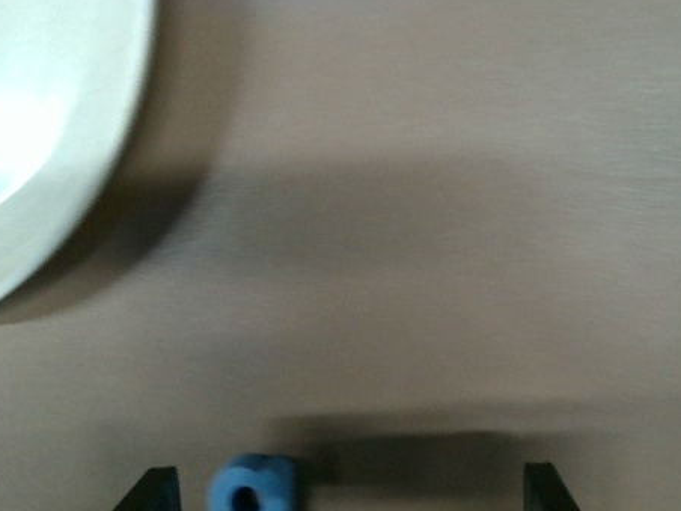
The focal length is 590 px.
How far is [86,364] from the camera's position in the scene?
0.184 meters

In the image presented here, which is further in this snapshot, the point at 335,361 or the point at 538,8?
the point at 335,361

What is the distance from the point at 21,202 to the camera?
0.170m

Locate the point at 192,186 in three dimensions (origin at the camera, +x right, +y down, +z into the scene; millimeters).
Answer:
(-42, -20, 171)

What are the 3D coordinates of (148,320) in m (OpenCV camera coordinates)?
(-0.057, 0.019, 0.178)

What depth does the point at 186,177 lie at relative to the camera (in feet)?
0.559

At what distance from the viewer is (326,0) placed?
0.157 meters

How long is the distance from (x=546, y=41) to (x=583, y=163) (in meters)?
0.033

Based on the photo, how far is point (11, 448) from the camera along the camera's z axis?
7.59 inches

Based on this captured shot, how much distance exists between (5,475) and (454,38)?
192mm

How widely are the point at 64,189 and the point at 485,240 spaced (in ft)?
0.366

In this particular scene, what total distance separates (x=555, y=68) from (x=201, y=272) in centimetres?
11.3

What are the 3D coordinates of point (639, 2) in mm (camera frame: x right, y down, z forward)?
(76, -64, 141)

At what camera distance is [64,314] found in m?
0.183

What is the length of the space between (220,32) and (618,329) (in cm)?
13.6

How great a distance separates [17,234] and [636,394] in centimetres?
17.4

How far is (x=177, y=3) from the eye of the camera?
0.165 m

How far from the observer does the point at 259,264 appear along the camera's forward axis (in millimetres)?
170

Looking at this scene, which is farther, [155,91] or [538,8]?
[155,91]

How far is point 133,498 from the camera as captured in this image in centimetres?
13.4
